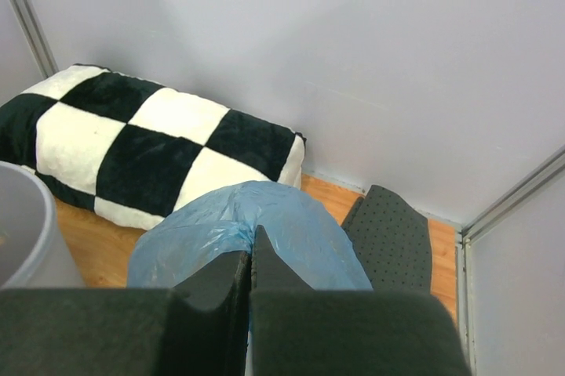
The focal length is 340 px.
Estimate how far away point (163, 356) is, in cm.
3.4
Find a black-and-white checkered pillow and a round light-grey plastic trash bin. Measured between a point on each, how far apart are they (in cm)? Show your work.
Black-and-white checkered pillow: at (129, 145), depth ≈ 59.6 cm
Round light-grey plastic trash bin: at (30, 262), depth ≈ 35.6 cm
Gap across the image ≈ 15.4 cm
Depth gap = 59.6 − 35.6 = 24.0 cm
Total distance = √(gap across the image² + depth gap²) = √(15.4² + 24.0²) = 28.5 cm
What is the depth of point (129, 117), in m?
0.622
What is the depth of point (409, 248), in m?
0.730
